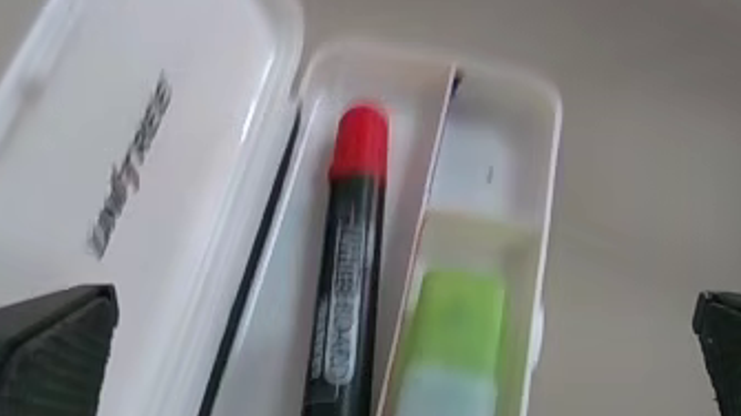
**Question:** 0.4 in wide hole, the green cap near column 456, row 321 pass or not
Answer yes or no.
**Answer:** no

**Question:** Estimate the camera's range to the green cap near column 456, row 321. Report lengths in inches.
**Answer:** The distance between the lens and the green cap near column 456, row 321 is 9.1 in.

